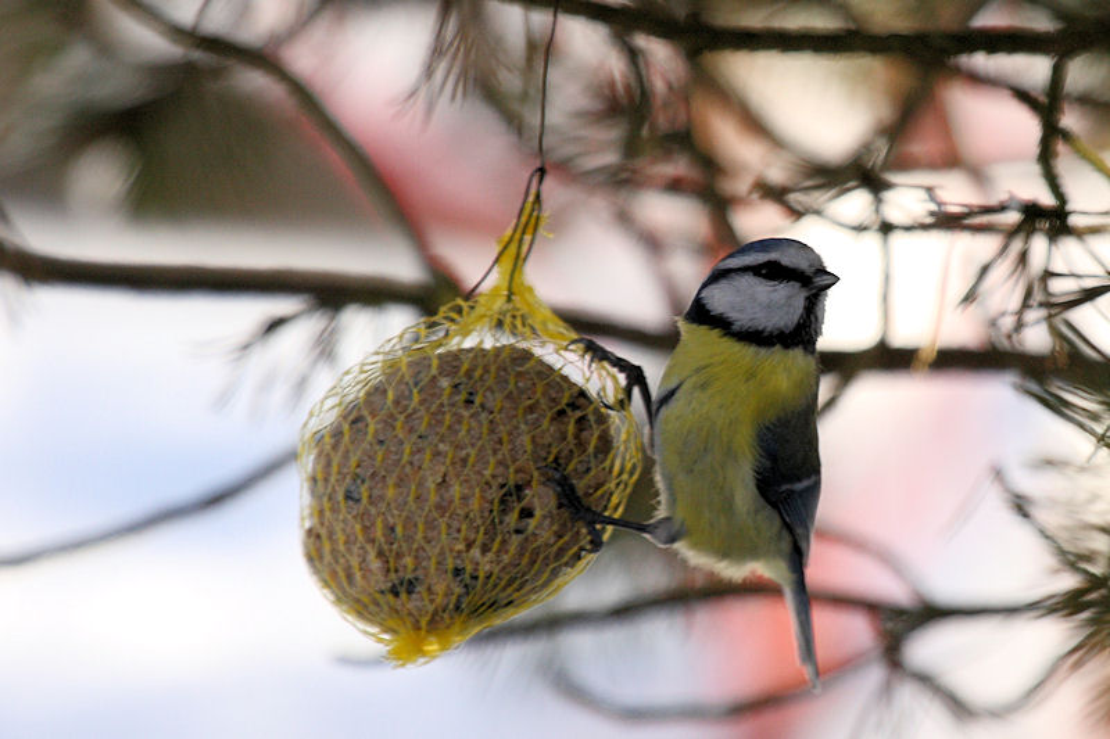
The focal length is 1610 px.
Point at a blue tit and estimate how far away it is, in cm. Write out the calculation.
Position in the image: (748, 422)
Endpoints: (752, 243), (810, 684)
Apparent size = √((810 - 752)² + (684 - 243)²) = 445 px
Actual size ≈ 10.8 cm
Distance from the camera = focal length · actual size / apparent size = 1610 · 10.8 / 445 = 39.1 cm
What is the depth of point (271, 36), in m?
0.37
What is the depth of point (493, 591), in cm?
34.5
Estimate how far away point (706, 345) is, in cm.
38.8
